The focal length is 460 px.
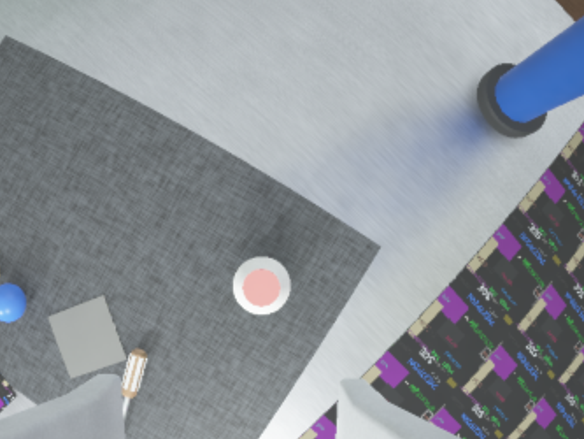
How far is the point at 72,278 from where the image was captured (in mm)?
465

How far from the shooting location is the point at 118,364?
0.46 metres

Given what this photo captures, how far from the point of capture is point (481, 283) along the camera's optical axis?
3.862 ft

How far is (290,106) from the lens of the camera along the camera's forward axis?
49.4 cm

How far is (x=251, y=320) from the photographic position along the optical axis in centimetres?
47.2

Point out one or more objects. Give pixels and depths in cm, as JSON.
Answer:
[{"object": "bottle", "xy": [262, 285], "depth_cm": 36.0}, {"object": "ball", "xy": [7, 302], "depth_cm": 42.0}, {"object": "screwdriver", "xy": [132, 376], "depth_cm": 44.2}, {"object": "tile", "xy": [86, 338], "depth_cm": 45.8}]

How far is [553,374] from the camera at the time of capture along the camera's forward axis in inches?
46.02

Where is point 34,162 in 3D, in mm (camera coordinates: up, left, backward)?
(76, 293, -473)

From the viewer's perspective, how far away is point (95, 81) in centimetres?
48.5

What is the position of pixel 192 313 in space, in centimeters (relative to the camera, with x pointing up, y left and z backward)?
(-9.7, 10.5, -46.9)

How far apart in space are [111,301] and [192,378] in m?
0.12

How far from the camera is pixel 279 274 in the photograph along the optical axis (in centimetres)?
38.4
